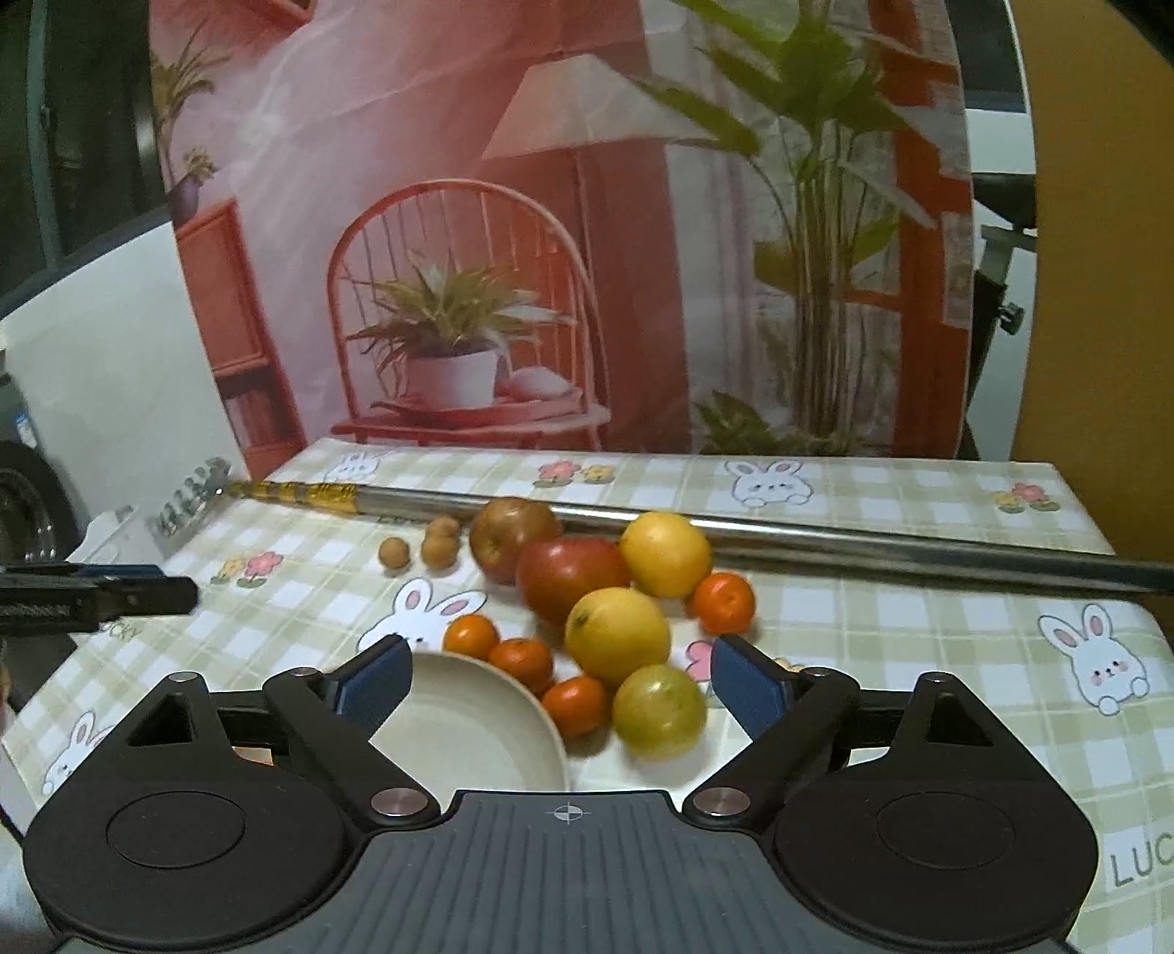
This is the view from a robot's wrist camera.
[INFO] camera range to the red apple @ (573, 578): 32 centimeters
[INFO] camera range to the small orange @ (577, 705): 26 centimeters
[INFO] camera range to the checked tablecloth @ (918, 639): 28 centimeters
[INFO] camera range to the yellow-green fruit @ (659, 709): 24 centimeters
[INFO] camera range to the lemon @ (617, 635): 28 centimeters
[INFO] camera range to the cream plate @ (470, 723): 28 centimeters
